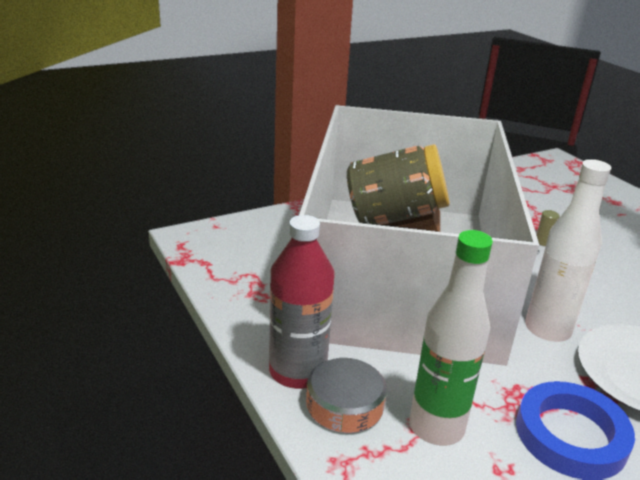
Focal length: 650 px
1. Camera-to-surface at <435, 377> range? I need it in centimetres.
63 centimeters
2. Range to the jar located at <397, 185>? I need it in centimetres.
76 centimeters
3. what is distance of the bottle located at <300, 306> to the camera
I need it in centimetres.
67 centimeters
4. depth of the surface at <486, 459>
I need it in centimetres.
65 centimeters
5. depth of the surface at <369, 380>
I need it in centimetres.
69 centimeters
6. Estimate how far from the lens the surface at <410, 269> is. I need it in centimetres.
72 centimeters
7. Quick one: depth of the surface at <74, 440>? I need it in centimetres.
183 centimeters
